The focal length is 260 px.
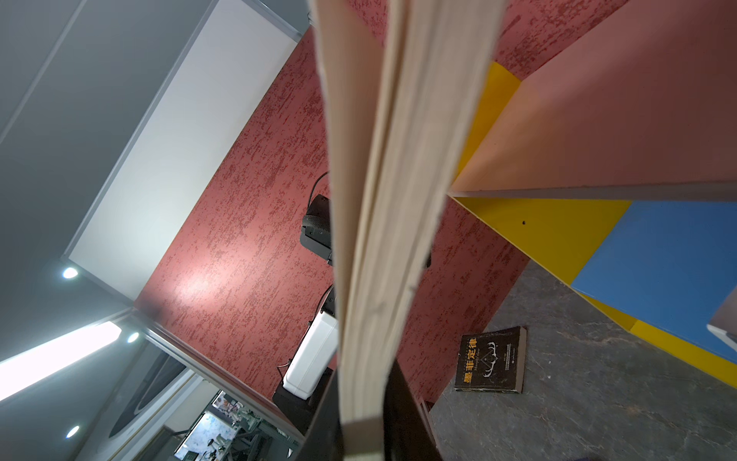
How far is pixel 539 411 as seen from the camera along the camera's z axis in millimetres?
516

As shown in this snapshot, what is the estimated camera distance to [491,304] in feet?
2.78

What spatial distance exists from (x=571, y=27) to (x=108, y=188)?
46.06 inches

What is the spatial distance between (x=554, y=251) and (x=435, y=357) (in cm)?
55.1

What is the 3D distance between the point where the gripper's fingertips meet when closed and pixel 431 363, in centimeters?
86.8

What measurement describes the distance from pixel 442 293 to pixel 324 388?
492 mm

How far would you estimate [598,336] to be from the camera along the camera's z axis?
0.50 meters

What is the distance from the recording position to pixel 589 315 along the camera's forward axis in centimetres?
53.7

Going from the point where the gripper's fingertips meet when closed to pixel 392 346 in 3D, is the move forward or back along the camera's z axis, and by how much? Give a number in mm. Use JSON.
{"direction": "back", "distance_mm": 33}

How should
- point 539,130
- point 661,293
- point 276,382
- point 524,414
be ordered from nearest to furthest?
point 539,130 → point 661,293 → point 524,414 → point 276,382

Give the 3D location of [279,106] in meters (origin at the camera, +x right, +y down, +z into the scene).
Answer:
(-0.257, -0.335, 0.786)

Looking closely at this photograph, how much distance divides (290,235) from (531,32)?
2.334 ft

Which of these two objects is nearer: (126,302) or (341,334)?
(341,334)

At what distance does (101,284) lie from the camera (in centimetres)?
80.2

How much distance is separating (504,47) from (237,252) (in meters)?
0.82

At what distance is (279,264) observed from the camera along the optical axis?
31.98 inches

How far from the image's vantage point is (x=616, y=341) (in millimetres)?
470

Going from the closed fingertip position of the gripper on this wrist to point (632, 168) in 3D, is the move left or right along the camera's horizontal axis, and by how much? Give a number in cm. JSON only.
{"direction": "right", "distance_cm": 13.6}

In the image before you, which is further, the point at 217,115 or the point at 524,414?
the point at 217,115

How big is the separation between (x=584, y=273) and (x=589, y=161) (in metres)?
0.37

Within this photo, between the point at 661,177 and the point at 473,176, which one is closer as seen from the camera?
the point at 661,177

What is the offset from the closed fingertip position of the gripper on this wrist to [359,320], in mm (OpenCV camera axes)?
(-2, -30, -34)

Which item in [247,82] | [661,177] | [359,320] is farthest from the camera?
[247,82]

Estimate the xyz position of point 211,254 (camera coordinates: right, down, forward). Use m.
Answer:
(-0.473, 0.082, 0.803)

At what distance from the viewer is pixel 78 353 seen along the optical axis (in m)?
0.60

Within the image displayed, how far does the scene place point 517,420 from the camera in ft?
1.79

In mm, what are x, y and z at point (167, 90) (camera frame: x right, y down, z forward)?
(-589, -378, 774)
